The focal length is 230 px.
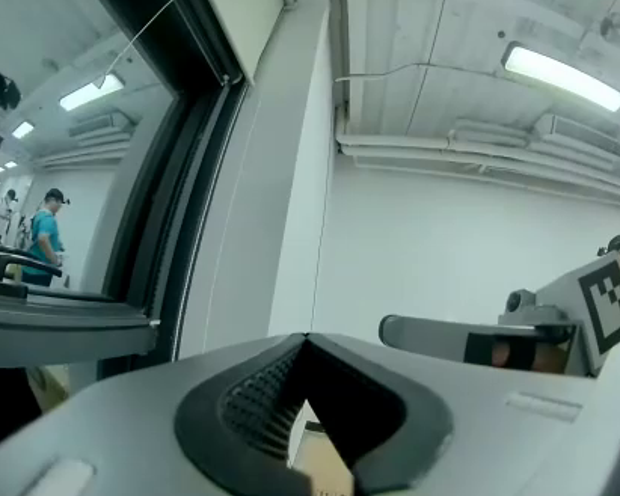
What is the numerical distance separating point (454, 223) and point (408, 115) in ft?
3.881

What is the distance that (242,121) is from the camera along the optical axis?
64.3cm

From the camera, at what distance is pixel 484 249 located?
1.983m

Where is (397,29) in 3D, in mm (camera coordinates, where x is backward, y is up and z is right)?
(-1090, 1474, 611)

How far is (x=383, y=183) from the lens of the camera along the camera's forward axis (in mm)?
2241

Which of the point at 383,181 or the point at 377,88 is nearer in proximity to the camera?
the point at 377,88

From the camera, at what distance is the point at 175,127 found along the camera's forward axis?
579 millimetres

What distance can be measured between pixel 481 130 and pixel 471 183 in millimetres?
591

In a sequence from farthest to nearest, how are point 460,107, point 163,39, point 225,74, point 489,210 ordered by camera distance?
point 489,210 > point 460,107 > point 225,74 > point 163,39

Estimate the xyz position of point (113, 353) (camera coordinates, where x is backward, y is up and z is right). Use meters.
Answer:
(-0.363, -0.227, -0.397)

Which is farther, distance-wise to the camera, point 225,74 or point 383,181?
point 383,181

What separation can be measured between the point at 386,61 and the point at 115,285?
2092 mm

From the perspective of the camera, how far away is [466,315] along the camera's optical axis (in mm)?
1888

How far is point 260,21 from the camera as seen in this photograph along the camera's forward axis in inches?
23.22

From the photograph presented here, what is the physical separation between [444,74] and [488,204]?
1.428 meters

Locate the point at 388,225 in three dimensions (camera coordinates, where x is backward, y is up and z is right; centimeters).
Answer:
(-215.1, 21.4, 76.7)

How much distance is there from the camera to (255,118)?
638 millimetres

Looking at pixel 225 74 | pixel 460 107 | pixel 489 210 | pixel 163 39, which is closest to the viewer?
pixel 163 39

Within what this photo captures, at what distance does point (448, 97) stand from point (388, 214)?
1.239 metres

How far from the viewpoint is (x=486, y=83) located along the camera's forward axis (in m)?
1.312

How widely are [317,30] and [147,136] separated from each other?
81.3 cm

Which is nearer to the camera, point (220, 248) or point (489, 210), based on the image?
point (220, 248)

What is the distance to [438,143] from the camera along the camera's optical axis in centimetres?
172.1
